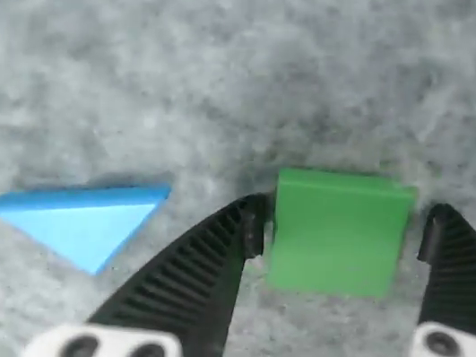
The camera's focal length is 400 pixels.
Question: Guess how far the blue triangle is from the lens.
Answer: 11.1 centimetres

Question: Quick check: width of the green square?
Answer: 3.6 centimetres

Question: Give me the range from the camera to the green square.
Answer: 11.1 centimetres

